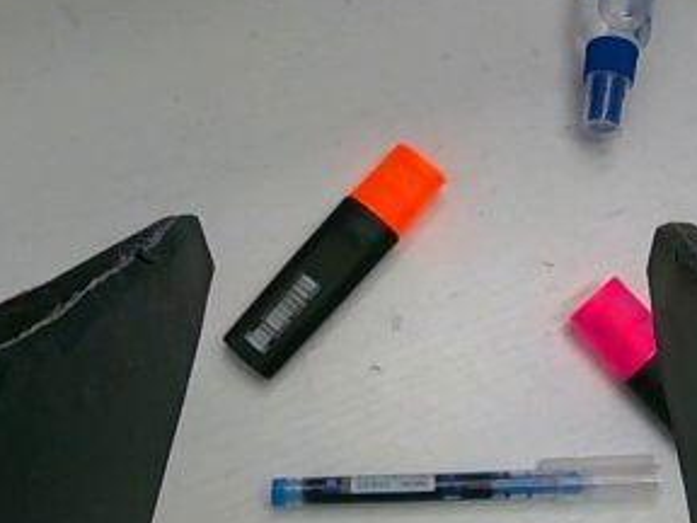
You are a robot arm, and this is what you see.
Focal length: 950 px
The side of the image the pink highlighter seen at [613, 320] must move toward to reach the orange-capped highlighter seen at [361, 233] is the left.
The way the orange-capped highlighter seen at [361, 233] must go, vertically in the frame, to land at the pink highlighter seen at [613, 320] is down.
